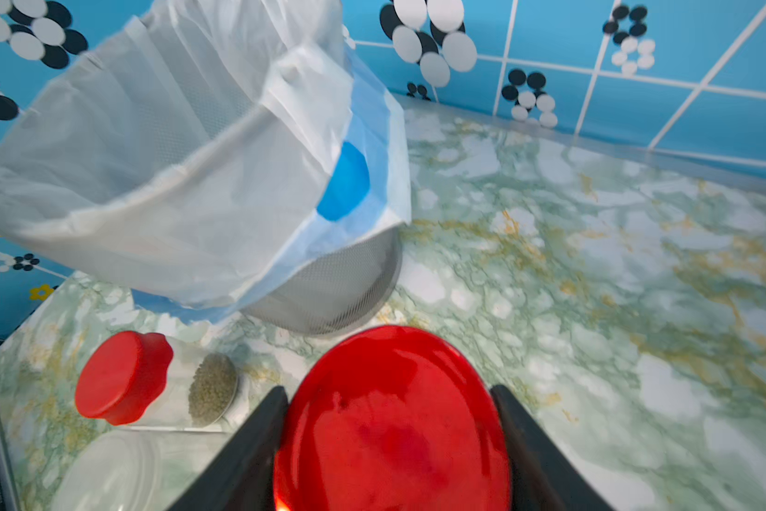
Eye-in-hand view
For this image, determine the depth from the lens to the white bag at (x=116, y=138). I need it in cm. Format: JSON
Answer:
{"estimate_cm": 25.5}
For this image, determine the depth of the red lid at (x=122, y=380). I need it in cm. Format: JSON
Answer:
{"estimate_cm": 25.6}
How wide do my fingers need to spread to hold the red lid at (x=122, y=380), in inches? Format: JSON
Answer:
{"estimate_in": 2.7}
